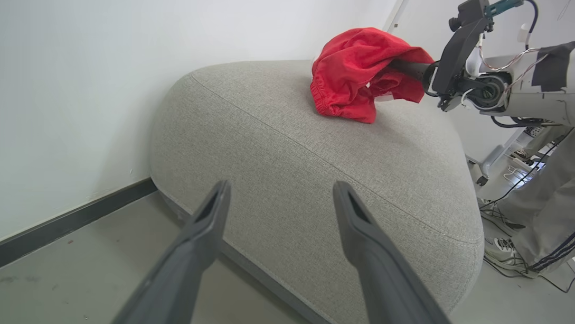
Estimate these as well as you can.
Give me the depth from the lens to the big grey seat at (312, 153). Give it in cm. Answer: 36.0 cm
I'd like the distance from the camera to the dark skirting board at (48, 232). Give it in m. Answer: 0.412 m
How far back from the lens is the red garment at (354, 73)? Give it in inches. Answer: 15.0 in
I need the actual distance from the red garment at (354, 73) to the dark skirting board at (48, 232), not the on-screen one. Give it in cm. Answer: 57.4 cm
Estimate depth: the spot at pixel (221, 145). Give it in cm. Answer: 38.7 cm
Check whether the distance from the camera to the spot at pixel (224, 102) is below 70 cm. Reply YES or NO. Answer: YES
